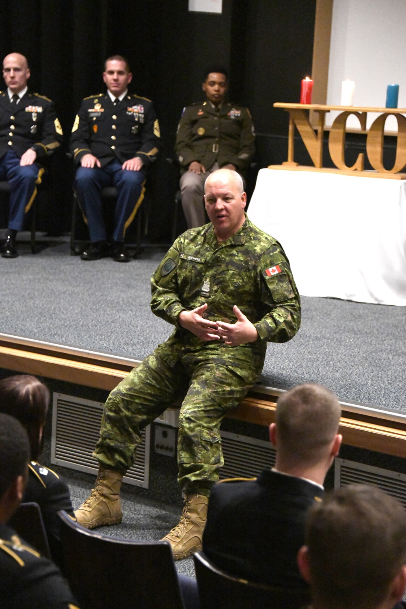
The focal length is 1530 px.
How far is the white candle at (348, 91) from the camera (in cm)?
784.8
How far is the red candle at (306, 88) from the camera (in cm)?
803.9
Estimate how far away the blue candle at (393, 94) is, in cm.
771.9
